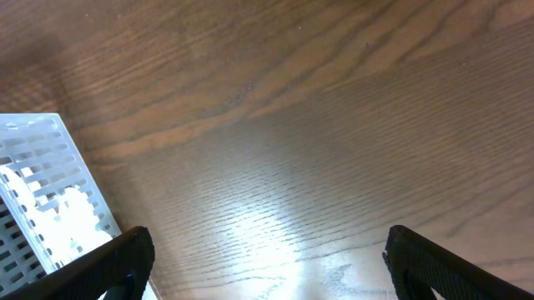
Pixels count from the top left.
Input: Is the white basket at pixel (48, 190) less than 600 mm from the gripper's fingertips?
(A) Yes (B) No
Output: A
